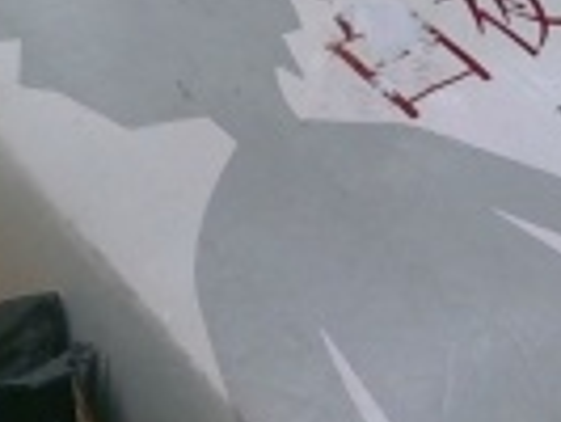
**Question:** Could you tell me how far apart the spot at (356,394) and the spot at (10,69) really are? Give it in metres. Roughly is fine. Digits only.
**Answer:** 0.06

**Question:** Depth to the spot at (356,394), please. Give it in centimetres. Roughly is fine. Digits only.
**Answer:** 8

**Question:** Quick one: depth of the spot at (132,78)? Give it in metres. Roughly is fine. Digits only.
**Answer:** 0.11

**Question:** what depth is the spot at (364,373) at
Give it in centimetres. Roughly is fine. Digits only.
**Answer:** 8

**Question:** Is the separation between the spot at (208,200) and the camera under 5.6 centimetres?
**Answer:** no

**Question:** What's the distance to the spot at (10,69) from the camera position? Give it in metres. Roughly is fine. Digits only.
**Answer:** 0.11

